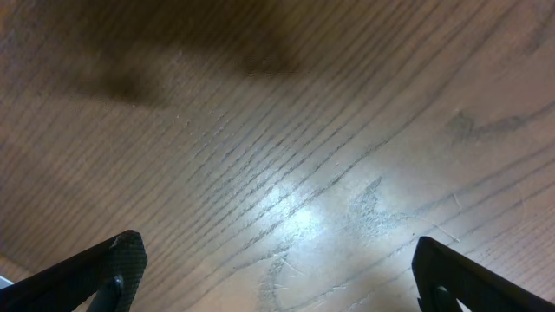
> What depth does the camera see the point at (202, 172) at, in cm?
~15.7 centimetres
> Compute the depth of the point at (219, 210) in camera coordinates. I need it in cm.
~16.6 centimetres
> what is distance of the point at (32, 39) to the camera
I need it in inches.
~5.0 inches
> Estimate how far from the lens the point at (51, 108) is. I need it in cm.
~13.9 centimetres
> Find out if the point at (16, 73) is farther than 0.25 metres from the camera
No
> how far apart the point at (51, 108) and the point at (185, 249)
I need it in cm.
~10.5 centimetres
